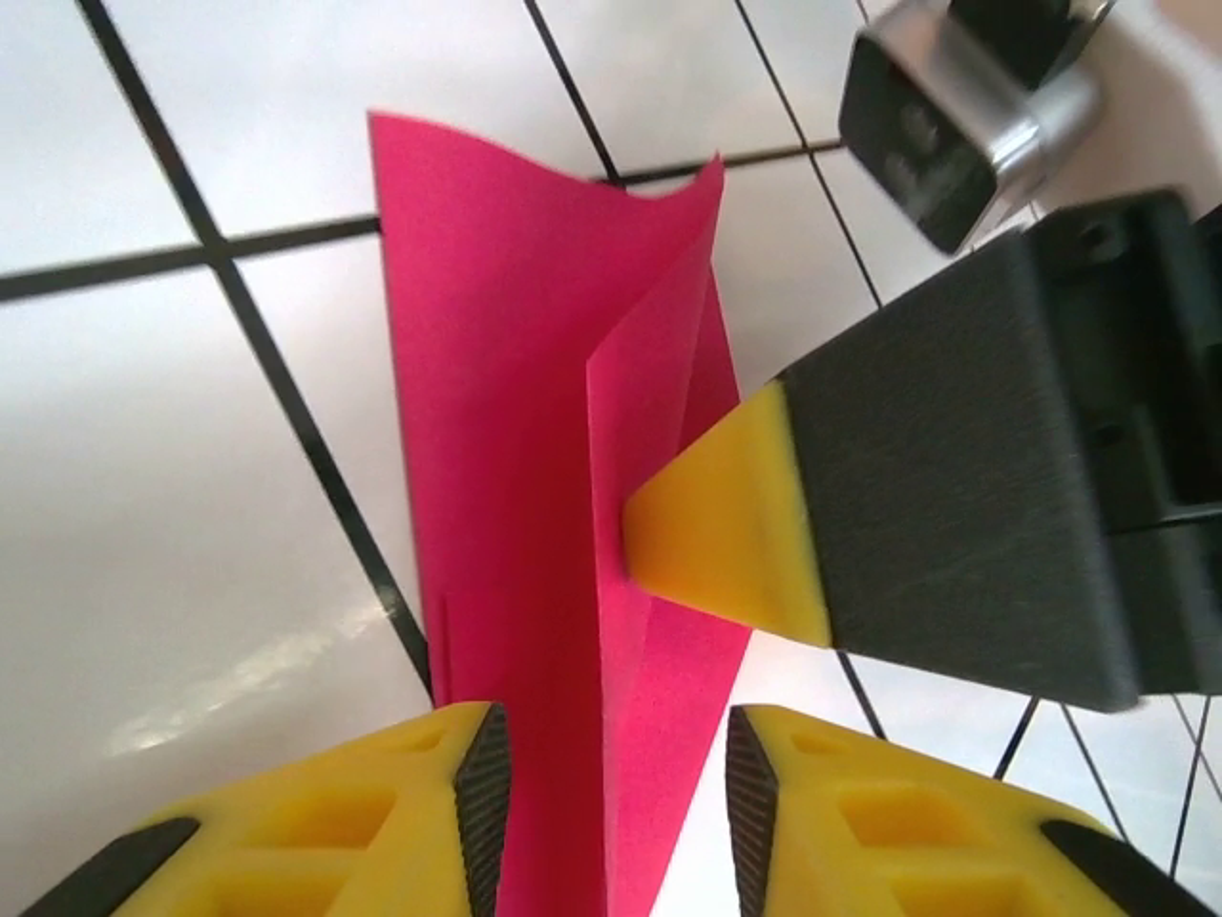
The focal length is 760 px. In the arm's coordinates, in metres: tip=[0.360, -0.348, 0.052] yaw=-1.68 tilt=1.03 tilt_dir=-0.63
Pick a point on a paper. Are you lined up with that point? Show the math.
Paper: at (562, 352)
Spot straight below the gripper: (455, 743)
Offset right in the picture ≈ 0.017 m
Offset up in the picture ≈ 0.078 m
Picture right, in the arm's axes = (cos(yaw), sin(yaw)) = (cos(-1.68), sin(-1.68)) = (-0.109, -0.994)
Picture up, in the arm's axes = (-sin(yaw), cos(yaw)) = (0.994, -0.109)
Move = offset right · picture right + offset up · picture up = 0.017 · (-0.109, -0.994) + 0.078 · (0.994, -0.109) = (0.076, -0.025) m
Target = tip + move = (0.360, -0.348) + (0.076, -0.025) = (0.436, -0.373) m
Length of the move = √(0.076² + (-0.025)²) = 0.080 m
Lined up (within 0.02 m)? 0.080 ≥ 0.02, so no
